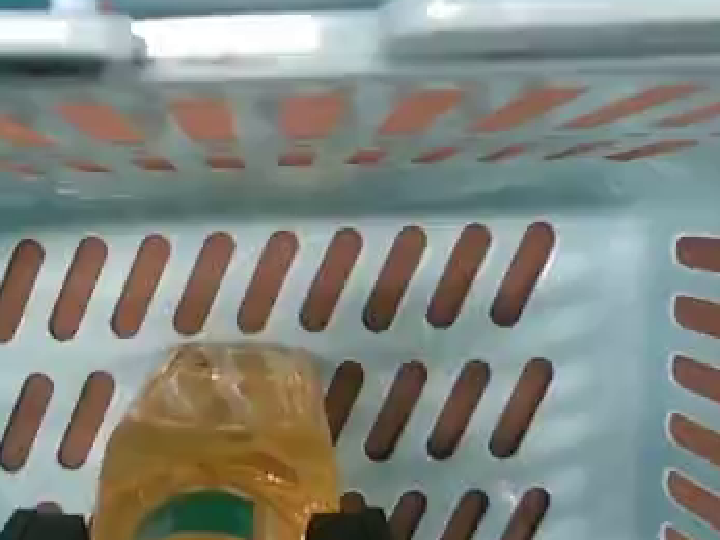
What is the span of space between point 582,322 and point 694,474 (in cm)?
5.9

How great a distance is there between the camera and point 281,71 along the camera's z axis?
0.11 meters

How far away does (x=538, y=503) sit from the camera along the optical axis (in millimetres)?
296

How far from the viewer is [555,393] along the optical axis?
0.29 metres

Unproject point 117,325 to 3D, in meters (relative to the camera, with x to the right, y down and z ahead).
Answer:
(-0.084, 0.019, 0.270)

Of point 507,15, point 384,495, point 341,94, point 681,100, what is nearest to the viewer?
point 507,15

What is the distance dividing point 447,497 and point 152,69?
0.735 feet

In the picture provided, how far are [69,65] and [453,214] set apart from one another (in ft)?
0.64

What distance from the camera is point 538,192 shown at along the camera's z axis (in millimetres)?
282

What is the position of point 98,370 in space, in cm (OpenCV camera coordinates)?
(-9.1, 3.5, 27.1)

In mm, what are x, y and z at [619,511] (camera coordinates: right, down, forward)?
(91, 87, 298)

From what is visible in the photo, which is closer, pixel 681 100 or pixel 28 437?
pixel 681 100

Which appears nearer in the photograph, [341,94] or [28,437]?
[341,94]

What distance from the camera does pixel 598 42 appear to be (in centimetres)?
10.5

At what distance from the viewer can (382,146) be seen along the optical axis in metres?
0.20

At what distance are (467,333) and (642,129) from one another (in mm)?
110

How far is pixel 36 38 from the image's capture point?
9.3 centimetres

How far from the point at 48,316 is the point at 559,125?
179 mm

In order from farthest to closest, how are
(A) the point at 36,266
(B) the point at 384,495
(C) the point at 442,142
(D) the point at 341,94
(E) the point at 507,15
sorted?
(B) the point at 384,495, (A) the point at 36,266, (C) the point at 442,142, (D) the point at 341,94, (E) the point at 507,15

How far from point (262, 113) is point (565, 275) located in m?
0.17

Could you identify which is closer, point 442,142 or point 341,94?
point 341,94

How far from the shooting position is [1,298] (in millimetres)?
263

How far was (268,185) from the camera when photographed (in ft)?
0.86
